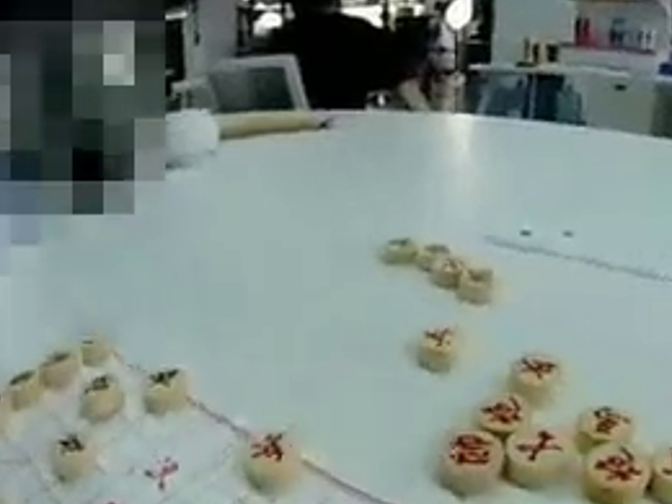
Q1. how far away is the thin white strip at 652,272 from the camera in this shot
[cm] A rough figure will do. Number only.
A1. 34

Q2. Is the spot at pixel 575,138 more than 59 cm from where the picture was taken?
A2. Yes

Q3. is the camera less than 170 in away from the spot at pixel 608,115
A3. Yes

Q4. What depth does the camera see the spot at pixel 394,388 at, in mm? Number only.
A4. 264

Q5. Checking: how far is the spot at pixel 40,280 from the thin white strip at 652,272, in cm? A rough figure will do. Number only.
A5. 56

